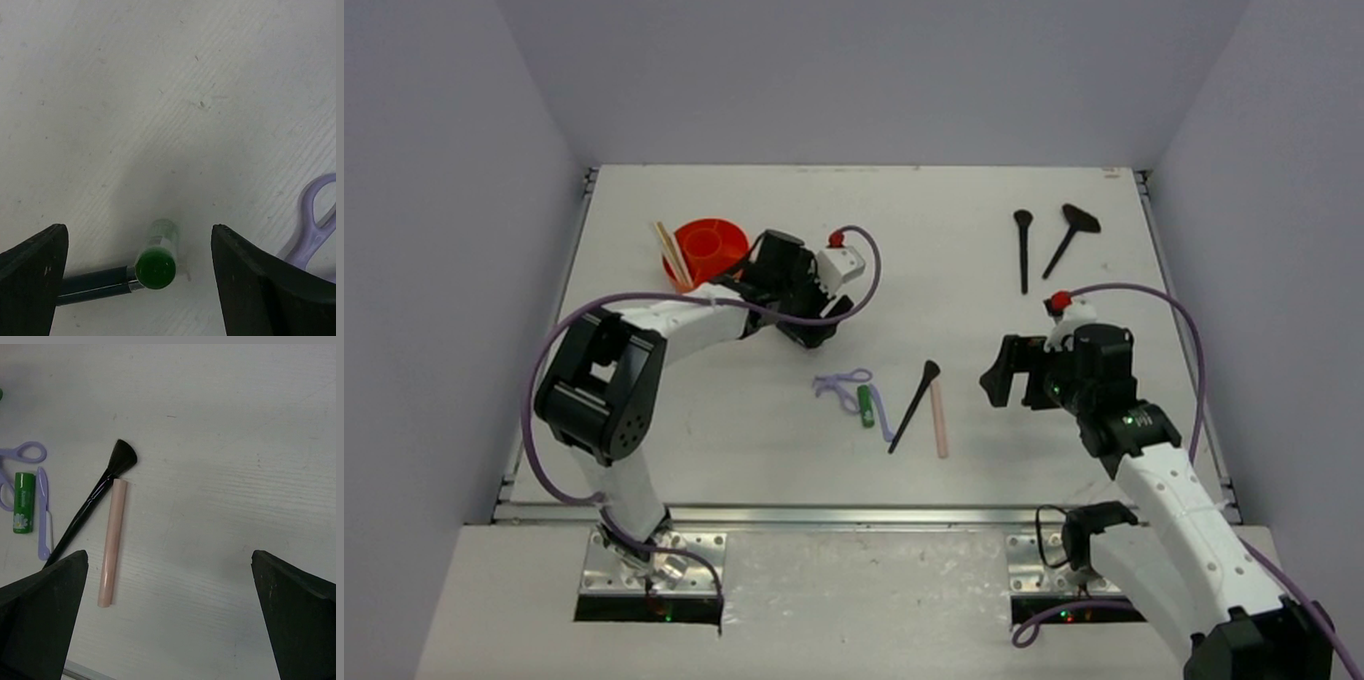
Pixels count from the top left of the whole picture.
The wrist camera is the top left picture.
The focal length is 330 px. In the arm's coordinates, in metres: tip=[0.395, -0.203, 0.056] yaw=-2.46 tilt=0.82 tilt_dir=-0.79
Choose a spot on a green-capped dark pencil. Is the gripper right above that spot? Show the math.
Green-capped dark pencil: at (155, 268)
Where the gripper would land: (150, 215)
Gap right in the picture ≈ 0.009 m
Gap up in the picture ≈ -0.015 m
Picture right, in the arm's axes = (cos(yaw), sin(yaw)) = (cos(-2.46), sin(-2.46)) = (-0.777, -0.630)
Picture up, in the arm's axes = (-sin(yaw), cos(yaw)) = (0.630, -0.777)
Move = gap right * picture right + gap up * picture up = 0.009 * (-0.777, -0.630) + (-0.015) * (0.630, -0.777) = (-0.016, 0.006) m
Goal = tip + move = (0.395, -0.203) + (-0.016, 0.006) = (0.379, -0.197) m
Length of the move = sqrt((-0.016)^2 + 0.006^2) = 0.017 m
Lined up (within 0.02 m)? 0.017 < 0.02, so yes
